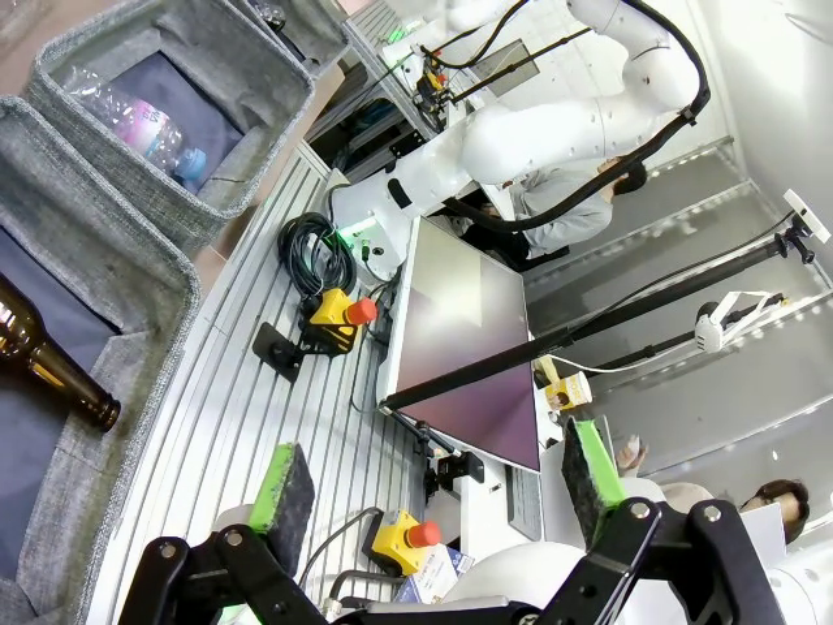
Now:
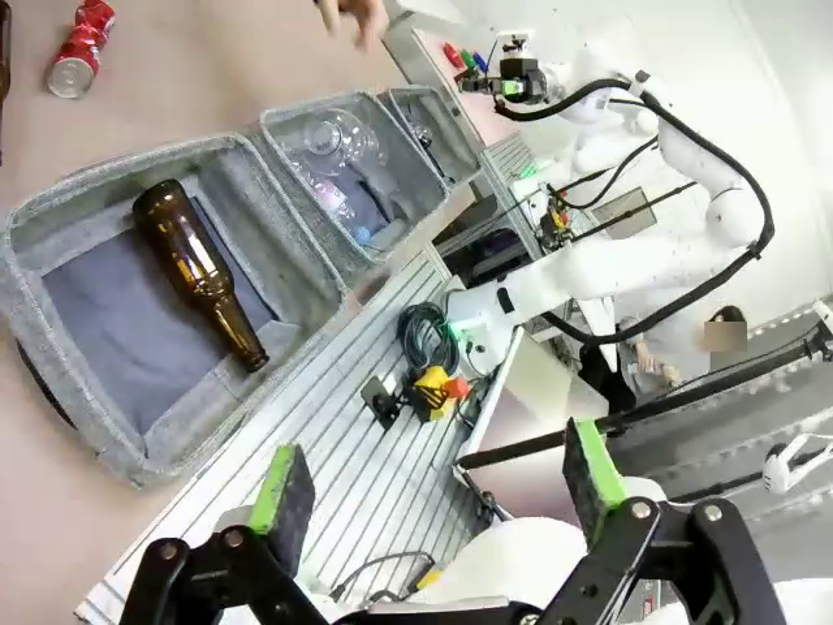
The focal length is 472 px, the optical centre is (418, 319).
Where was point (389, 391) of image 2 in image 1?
[285, 334]
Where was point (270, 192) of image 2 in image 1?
[62, 161]
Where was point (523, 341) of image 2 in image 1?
[421, 228]
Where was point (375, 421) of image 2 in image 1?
[278, 376]
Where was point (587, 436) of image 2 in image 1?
on the gripper
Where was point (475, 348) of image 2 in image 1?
[372, 252]
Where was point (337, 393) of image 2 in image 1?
[226, 361]
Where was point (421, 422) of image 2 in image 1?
[329, 358]
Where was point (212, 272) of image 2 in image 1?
[9, 320]
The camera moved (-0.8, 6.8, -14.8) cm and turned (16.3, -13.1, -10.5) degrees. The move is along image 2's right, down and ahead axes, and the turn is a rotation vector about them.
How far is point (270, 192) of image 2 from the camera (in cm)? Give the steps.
In image 1: (62, 161)
Lens distortion: too large to triangulate
Estimated depth: about 46.3 cm
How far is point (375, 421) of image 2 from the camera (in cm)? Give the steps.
In image 1: (278, 376)
Lens distortion: small
Without the rotation = (278, 376) rotated by (-16.3, 13.1, 10.5) degrees = (363, 497)
Disparity in y = 497 - 421 = 76 px
Pixels from centre = 497 - 319 = 178 px
Depth = (focal length * move down - pixels from centre * move ahead) / disparity = (472 * 6.8 - 178 * (-14.8)) / 76 = (3209.6 - (-2634.4)) / 76 = 5844 / 76 = 76.9 cm
